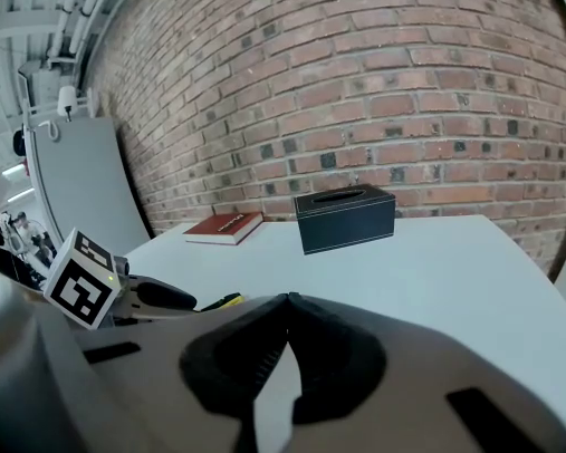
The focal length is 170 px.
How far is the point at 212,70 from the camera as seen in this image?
39.9 centimetres

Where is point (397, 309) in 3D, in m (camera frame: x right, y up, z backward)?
(0.150, -0.114, -0.188)

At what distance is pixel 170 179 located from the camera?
0.71 meters

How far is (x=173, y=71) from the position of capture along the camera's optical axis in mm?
444

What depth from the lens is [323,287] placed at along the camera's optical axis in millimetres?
266

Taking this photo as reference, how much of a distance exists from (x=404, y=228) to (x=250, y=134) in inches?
19.50

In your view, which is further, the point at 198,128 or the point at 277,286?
the point at 198,128

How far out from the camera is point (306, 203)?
0.36 meters

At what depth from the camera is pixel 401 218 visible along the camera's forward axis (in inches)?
15.84

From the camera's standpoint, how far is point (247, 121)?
446 millimetres

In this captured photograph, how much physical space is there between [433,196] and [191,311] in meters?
0.57

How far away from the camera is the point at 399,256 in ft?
0.90

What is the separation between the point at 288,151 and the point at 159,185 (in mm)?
760

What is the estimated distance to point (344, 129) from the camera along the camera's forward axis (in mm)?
363

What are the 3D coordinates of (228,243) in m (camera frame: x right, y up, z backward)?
(-0.156, -0.051, -0.474)

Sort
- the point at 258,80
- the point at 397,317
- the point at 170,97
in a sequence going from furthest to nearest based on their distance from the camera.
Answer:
the point at 170,97 → the point at 258,80 → the point at 397,317

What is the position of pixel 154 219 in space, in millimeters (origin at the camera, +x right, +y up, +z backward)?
(-838, 31, -960)

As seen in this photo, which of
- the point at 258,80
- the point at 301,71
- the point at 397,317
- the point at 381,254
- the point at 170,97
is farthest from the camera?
the point at 170,97

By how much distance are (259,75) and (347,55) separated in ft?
0.80

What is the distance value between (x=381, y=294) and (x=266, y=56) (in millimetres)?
609

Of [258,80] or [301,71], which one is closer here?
[301,71]

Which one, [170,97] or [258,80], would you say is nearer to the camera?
[258,80]

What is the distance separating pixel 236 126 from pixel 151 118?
539mm
